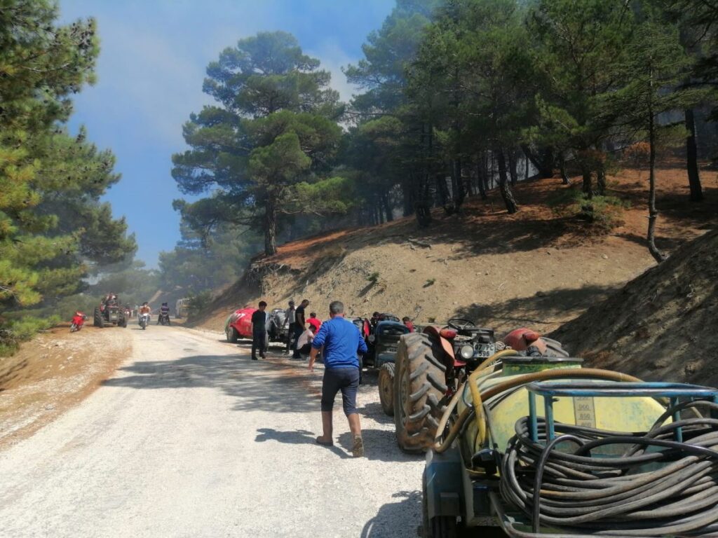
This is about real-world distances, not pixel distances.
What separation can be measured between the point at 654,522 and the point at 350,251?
2897cm

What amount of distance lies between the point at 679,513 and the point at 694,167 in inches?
1026

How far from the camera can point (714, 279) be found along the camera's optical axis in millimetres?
8758

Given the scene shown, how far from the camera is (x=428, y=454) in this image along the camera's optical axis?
3.61m

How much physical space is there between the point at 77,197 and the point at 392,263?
71.5ft

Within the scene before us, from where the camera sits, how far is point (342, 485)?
495 centimetres

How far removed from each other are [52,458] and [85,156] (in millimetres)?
18739

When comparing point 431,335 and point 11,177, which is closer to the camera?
point 431,335

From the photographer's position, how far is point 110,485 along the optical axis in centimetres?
497

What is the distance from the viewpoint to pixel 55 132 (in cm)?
1280

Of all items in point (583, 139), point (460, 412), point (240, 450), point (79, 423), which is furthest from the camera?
point (583, 139)

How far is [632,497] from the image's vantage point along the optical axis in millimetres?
2160

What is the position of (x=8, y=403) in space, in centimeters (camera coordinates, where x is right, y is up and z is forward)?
(-653, -250, 996)

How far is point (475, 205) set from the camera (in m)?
30.9

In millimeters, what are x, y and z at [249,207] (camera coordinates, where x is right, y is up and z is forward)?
(-7591, 4272, 37250)

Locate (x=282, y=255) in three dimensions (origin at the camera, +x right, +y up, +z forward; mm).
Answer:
(-5417, 965, 37750)

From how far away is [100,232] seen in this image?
35.9m

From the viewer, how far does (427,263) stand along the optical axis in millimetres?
25109

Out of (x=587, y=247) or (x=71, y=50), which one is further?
(x=587, y=247)

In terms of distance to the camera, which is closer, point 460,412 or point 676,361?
point 460,412

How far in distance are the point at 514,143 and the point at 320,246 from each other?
61.6 feet

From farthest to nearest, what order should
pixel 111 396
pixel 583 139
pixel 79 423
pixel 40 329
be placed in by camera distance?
pixel 583 139 → pixel 40 329 → pixel 111 396 → pixel 79 423

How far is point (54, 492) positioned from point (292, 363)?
10542 millimetres
